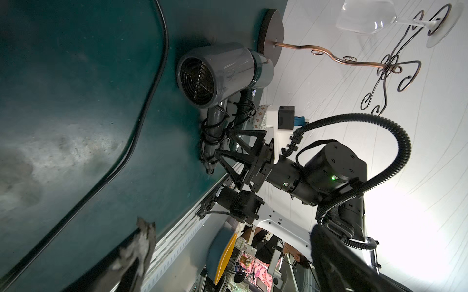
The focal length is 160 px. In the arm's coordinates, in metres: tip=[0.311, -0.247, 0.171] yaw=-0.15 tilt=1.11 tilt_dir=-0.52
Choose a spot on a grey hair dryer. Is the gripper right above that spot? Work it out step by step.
Grey hair dryer: pixel (220, 73)
Where the gripper would land: (76, 138)
Offset right in the image: about 0.149 m
Offset up in the image: about 0.008 m
Image right, in the arm's axes = (cos(yaw), sin(yaw)) = (cos(-0.15), sin(-0.15)) = (0.989, -0.149)
Image up, in the arm's axes = (-sin(yaw), cos(yaw)) = (0.149, 0.989)
Move = offset right * image right + offset up * image up = 0.149 * (0.989, -0.149) + 0.008 * (0.149, 0.989) = (0.149, -0.014) m
Goal = tip + move = (0.311, -0.247) + (0.149, -0.014) = (0.460, -0.261) m
Distance to move = sqrt(0.149^2 + (-0.014)^2) = 0.150 m
Lined up (within 0.02 m)? 0.150 >= 0.02, so no
